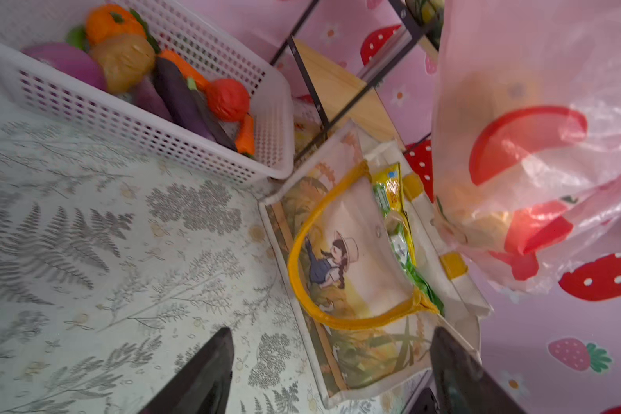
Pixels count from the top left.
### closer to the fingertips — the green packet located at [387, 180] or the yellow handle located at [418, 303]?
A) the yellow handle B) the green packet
A

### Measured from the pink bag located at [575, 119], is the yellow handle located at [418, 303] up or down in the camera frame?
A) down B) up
A

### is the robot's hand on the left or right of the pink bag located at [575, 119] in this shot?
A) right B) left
B

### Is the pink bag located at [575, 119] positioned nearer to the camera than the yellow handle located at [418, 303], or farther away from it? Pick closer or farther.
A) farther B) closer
B

